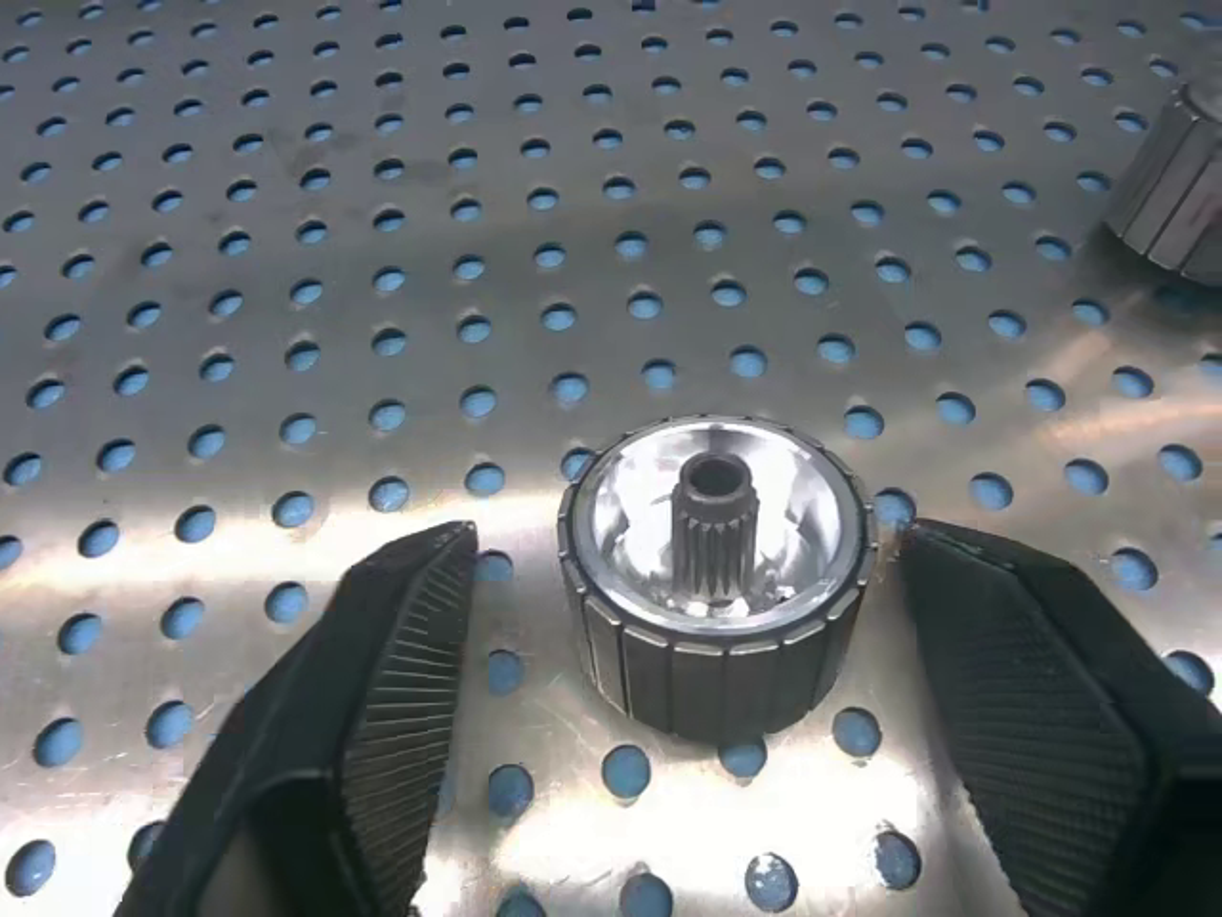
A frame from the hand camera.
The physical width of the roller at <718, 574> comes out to 1.5in.
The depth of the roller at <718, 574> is 3.5in.
